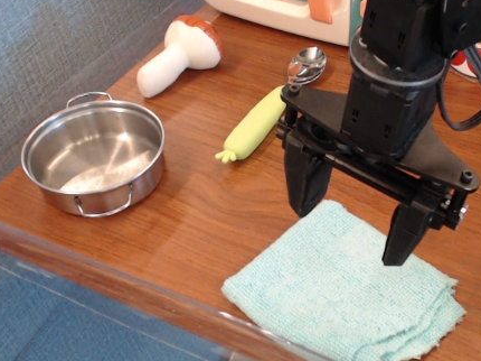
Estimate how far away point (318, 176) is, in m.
0.350
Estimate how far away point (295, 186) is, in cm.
34.2
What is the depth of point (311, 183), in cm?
34.5
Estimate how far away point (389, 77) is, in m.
0.266
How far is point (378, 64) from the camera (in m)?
0.270
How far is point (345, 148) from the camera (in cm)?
32.8
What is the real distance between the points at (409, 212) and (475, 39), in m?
0.082
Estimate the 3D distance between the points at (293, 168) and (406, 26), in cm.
10.5
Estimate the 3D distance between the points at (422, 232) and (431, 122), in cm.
5.3
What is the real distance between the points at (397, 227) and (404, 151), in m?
0.037
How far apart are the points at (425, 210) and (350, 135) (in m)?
0.047
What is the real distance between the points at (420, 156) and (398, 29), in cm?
6.6
